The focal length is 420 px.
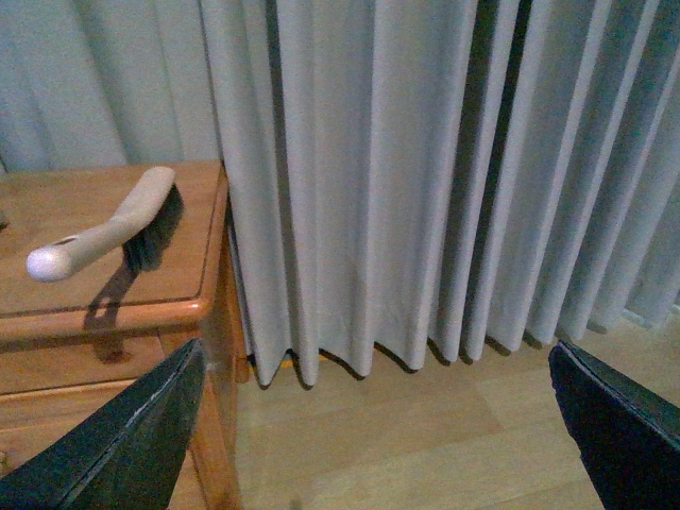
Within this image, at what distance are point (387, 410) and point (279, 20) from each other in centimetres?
77.1

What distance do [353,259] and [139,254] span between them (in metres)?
0.489

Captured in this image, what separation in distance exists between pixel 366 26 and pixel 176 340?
1.710 ft

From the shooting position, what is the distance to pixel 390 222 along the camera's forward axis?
84.4cm

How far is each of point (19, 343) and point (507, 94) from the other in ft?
2.535

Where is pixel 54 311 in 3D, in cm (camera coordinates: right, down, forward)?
(-25.8, 4.7, 37.9)

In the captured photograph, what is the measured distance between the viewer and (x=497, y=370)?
103.2 centimetres

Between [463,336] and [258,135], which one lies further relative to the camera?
[463,336]

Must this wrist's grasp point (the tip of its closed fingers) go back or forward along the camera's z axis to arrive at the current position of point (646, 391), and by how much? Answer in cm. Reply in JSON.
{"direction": "back", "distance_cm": 2.1}

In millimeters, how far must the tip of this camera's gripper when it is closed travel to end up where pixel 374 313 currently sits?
877

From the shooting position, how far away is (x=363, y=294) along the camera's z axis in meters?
0.873

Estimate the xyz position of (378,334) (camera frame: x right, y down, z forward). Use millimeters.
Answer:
(94, 178, 1019)

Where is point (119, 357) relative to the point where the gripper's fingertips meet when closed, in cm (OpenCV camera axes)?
(-22.9, 7.5, 32.3)

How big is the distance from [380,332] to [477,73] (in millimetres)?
591

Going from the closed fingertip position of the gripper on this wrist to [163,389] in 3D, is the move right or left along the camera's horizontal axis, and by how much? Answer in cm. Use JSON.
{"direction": "left", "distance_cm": 4.2}

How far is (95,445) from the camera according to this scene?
67 mm

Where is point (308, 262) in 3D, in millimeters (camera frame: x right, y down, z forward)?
(-59, 5, 804)

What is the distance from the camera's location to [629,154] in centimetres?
83.5

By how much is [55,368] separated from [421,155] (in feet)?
2.065

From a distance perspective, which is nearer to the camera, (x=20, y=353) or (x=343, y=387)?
(x=20, y=353)

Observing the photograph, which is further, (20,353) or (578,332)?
(578,332)

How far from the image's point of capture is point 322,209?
0.815 metres

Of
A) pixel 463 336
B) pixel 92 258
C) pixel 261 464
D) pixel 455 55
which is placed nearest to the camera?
pixel 92 258

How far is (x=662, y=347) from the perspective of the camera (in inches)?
42.42

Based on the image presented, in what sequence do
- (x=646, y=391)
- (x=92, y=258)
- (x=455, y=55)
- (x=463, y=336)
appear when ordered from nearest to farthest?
(x=646, y=391) → (x=92, y=258) → (x=455, y=55) → (x=463, y=336)

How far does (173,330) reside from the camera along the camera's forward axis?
0.417 metres

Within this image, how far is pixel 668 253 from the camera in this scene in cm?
102.7
